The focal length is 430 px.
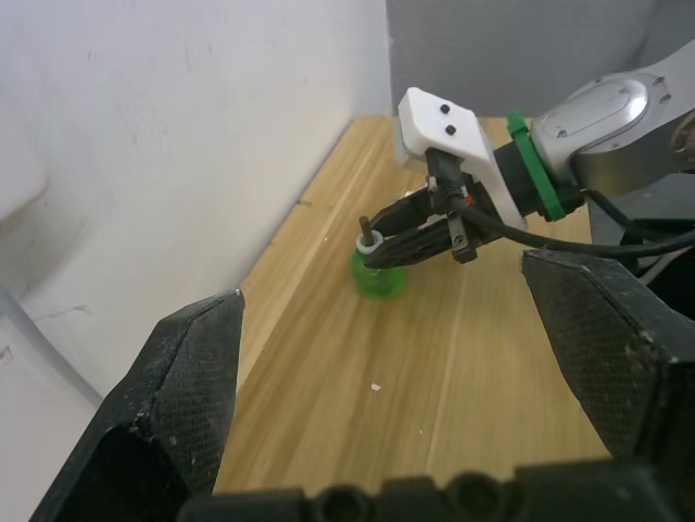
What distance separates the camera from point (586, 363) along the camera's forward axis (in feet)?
0.255

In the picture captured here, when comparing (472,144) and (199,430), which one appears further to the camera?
(472,144)

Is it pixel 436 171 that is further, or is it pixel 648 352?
pixel 436 171

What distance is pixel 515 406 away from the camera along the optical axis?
0.923ft

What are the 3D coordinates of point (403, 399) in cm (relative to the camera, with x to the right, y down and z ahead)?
(3.6, 9.6, 29.3)

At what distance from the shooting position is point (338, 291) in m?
0.371

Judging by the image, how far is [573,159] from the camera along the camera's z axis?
0.262 meters

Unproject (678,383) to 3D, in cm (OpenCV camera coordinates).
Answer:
(4.6, 1.7, 5.9)

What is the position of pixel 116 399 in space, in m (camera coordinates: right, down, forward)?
(-0.036, 0.021, 0.064)

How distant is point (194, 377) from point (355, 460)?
221 mm

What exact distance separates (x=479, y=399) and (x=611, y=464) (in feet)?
0.817

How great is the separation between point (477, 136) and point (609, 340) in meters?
0.229

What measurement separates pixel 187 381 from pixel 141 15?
294mm

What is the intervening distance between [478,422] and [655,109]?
0.701ft

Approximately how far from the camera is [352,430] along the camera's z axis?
281 mm

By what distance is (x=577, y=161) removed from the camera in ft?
0.860

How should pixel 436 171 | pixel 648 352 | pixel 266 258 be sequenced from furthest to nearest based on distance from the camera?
pixel 266 258
pixel 436 171
pixel 648 352

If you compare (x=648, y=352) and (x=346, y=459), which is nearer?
(x=648, y=352)

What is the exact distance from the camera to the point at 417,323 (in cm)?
33.9

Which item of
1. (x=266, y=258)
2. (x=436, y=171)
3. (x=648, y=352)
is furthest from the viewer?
(x=266, y=258)

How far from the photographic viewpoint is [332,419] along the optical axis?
288mm

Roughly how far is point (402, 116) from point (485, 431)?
207 millimetres

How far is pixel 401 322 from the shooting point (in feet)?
1.116
